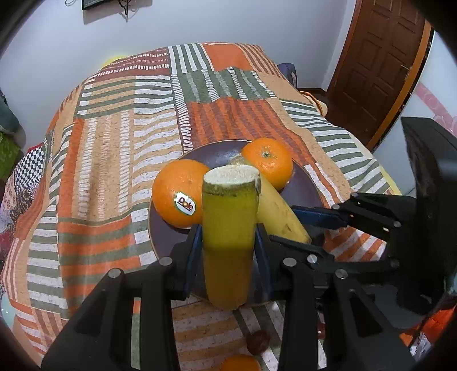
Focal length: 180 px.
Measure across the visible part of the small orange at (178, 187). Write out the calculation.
Physical size ≈ 6.1 cm
Endpoints: (173, 225), (183, 159)
Apparent size = √((183 - 173)² + (225 - 159)²) = 67 px
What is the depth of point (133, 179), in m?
0.203
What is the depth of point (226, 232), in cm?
9.6
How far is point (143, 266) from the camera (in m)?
0.148
